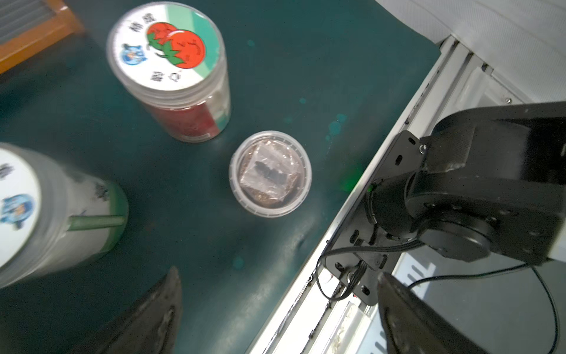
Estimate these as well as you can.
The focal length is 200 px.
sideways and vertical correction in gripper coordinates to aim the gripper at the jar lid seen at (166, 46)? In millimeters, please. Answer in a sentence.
Aligning the claw with the jar lid seen at (166, 46) in the gripper frame takes 87 mm left and 99 mm up.
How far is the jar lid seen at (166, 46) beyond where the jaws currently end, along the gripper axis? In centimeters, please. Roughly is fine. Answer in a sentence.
In the pointing direction, the distance still to close between the jaws and the jar lid seen at (166, 46) is 11 cm.
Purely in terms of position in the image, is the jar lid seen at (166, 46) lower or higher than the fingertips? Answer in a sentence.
The jar lid seen at (166, 46) is higher in the image.
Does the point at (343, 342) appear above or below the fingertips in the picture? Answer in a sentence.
The point at (343, 342) appears below the fingertips in the picture.
